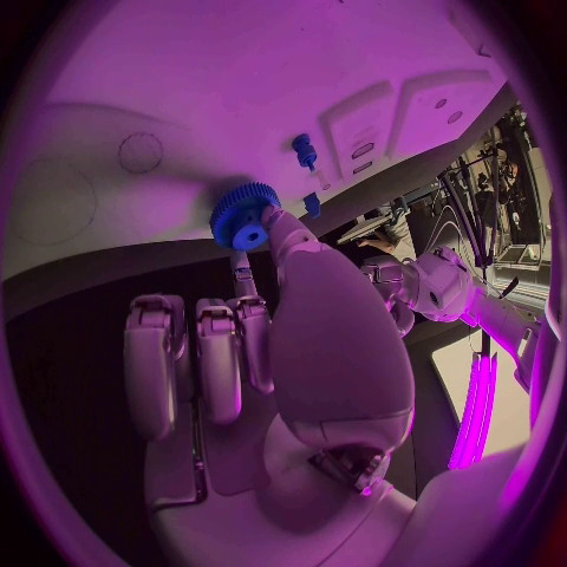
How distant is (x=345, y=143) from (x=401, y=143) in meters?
0.082

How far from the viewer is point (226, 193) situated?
0.122m

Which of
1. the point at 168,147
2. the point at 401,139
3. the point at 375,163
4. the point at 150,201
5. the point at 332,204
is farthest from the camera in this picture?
the point at 332,204

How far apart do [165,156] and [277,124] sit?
0.212ft

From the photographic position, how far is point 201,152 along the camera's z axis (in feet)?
0.240

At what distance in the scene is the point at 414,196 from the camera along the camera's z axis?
84.4 cm

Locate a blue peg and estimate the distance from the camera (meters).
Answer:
(307, 152), 0.094 meters

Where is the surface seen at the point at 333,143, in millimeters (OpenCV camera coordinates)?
(42, -87, 101)

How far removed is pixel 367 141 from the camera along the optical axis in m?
0.104

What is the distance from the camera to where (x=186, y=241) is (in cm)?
17.7

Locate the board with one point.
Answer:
(236, 83)

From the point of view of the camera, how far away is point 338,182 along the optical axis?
18.8cm

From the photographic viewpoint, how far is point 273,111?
0.068 meters

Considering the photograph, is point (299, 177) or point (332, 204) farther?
point (332, 204)

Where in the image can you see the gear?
(245, 215)

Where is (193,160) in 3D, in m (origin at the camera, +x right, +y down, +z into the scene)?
(-0.050, -0.057, 0.074)

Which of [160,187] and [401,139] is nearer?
[160,187]

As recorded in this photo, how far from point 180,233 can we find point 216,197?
5.6 centimetres

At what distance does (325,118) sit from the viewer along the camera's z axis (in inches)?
3.19

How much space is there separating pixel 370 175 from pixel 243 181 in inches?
7.18
